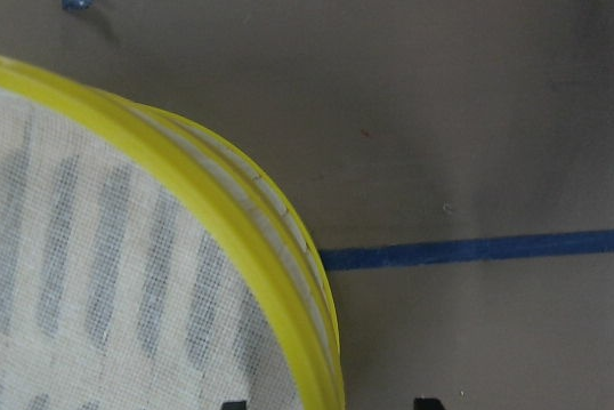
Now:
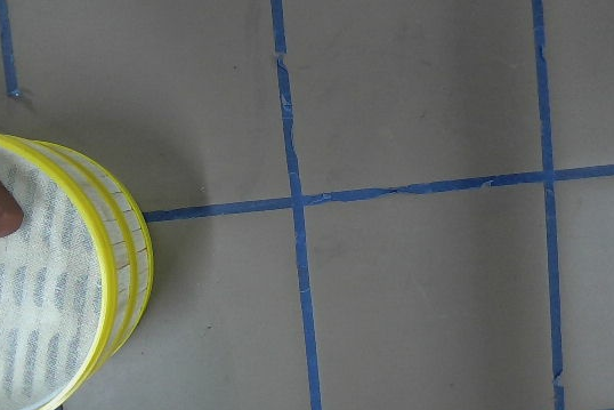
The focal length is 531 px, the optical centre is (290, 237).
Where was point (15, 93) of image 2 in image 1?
[78, 0]
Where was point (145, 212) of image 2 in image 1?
[325, 251]
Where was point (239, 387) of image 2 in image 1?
out of view
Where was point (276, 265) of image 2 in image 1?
[586, 365]
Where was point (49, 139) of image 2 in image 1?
[143, 99]
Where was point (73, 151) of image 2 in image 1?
[194, 123]
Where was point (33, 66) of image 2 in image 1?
out of view
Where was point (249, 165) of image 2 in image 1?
[548, 158]
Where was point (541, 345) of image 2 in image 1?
out of view
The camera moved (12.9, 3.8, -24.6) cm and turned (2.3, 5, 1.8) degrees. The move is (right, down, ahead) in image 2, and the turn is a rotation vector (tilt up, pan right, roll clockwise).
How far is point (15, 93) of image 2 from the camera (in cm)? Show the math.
Match in image 1: (78, 0)
Lens distortion: small
Without the rotation = (78, 0) rotated by (-2.3, -5, -1.8) degrees = (19, 24)
Disparity in y = 24 - 93 = -69 px
Pixels from centre = 24 - 237 = -213 px
Depth = (focal length * move down - pixels from centre * move ahead) / disparity = (531 * 3.8 - (-213) * (-24.6)) / (-69) = (2017.8 - 5239.8) / (-69) = -3222 / (-69) = 46.7 cm
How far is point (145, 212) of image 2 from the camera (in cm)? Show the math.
Match in image 1: (325, 251)
Lens distortion: small
Without the rotation = (325, 251) rotated by (-2.3, -5, -1.8) degrees = (279, 272)
Disparity in x = 279 - 145 = 134 px
Pixels from centre = 279 - 290 = -11 px
Depth = (focal length * move right - pixels from centre * move ahead) / disparity = (531 * 12.9 - (-11) * (-24.6)) / 134 = (6849.9 - 270.6) / 134 = 6579.3 / 134 = 49.1 cm
